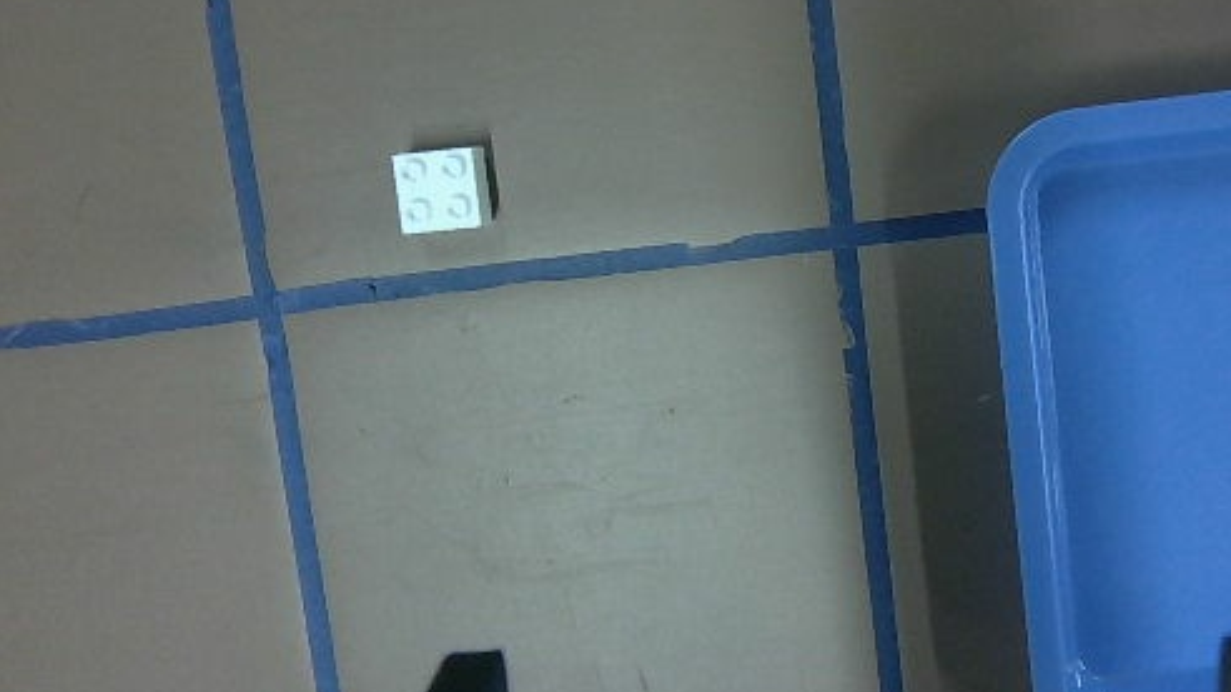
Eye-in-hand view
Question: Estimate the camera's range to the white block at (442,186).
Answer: The distance from the camera to the white block at (442,186) is 46.0 cm.

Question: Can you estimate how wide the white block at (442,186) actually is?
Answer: From the image, the width of the white block at (442,186) is estimated at 3.5 cm.

